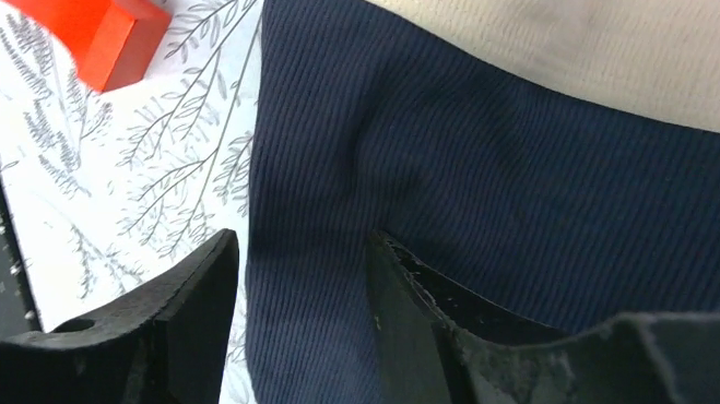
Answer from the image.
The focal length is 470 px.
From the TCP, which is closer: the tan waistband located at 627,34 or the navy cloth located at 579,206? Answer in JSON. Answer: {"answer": "navy cloth"}
